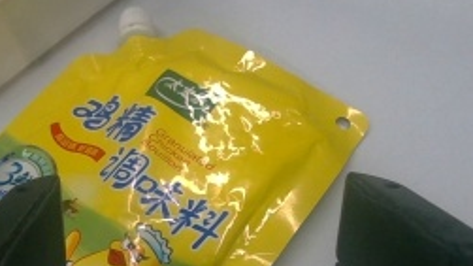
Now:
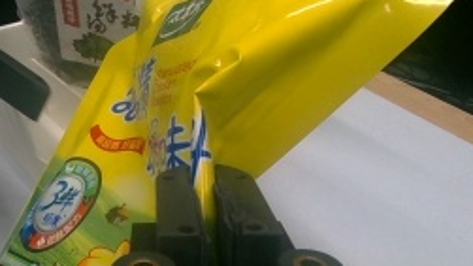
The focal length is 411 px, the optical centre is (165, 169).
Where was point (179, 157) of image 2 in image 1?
moved
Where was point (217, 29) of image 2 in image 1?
moved
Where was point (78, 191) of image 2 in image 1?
moved
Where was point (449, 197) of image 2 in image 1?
out of view
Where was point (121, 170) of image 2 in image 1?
moved
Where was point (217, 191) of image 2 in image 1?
on the gripper
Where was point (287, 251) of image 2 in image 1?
on the gripper
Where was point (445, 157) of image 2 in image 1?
out of view
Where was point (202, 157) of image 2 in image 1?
moved
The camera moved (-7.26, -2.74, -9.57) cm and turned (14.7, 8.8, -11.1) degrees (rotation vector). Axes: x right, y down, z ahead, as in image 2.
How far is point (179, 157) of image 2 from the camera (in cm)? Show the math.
Match in image 1: it moved, so can't triangulate
Depth by eye: about 9.9 cm
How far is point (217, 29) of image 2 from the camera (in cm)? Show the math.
Match in image 1: it moved, so can't triangulate
Depth by eye: about 10.2 cm
